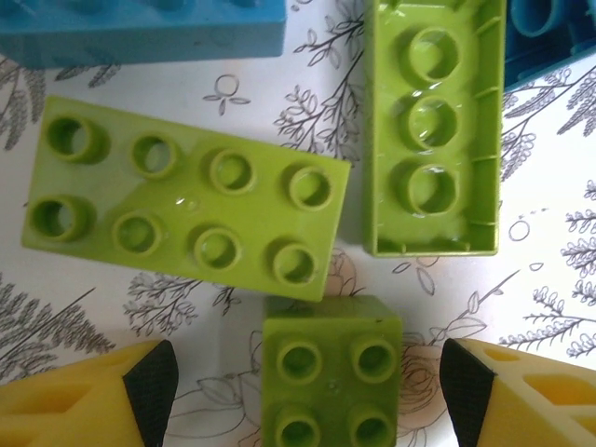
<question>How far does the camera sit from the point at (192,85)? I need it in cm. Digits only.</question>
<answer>9.2</answer>
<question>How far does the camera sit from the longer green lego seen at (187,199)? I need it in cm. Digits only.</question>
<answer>7.3</answer>
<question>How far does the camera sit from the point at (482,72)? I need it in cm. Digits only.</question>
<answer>9.0</answer>
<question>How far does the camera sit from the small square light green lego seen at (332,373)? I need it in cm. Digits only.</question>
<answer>7.9</answer>
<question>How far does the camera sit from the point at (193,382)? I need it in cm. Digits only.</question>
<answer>9.7</answer>
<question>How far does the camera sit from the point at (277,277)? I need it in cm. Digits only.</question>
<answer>7.4</answer>
